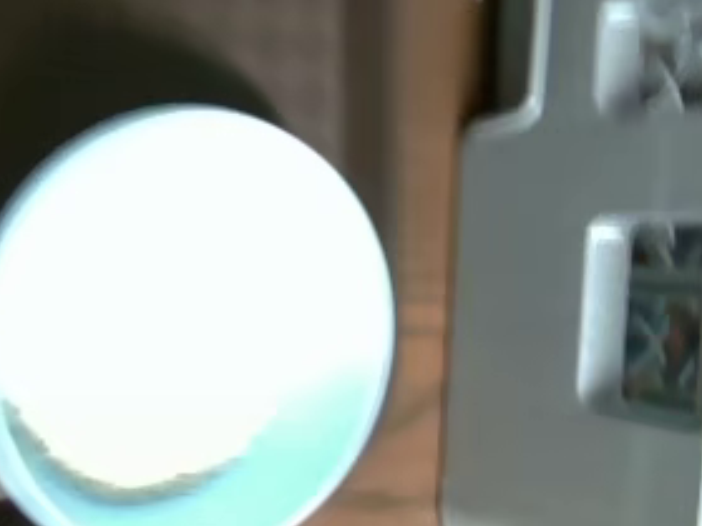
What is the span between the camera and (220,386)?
253 millimetres

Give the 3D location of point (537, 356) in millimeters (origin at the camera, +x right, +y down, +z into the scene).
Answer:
(63, 33, 298)

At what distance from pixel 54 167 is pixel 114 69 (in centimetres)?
6.6

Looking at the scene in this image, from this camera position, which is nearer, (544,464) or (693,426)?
(693,426)

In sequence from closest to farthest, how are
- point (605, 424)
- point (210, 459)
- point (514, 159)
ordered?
point (210, 459)
point (605, 424)
point (514, 159)

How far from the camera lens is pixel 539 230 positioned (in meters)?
0.300

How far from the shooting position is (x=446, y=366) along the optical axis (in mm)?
330

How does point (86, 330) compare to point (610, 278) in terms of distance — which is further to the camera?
point (610, 278)

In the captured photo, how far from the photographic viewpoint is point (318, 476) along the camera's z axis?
0.236 m

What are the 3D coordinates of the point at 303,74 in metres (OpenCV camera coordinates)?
(-0.017, -0.063, 0.280)

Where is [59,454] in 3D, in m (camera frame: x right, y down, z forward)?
(-0.083, 0.054, 0.220)

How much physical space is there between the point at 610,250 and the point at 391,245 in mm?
73

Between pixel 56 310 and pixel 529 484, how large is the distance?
0.177 m

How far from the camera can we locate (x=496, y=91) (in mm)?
334

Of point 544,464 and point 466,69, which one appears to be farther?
point 466,69

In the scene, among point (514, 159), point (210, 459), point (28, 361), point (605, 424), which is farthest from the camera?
point (514, 159)

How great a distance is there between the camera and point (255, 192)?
0.772 feet

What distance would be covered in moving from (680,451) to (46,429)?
18.7 cm

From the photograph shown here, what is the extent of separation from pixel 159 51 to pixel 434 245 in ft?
0.428

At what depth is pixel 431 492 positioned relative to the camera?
1.080ft

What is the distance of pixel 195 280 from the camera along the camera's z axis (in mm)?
249

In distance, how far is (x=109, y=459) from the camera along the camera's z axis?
9.06 inches

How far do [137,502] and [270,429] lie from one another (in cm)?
4.8
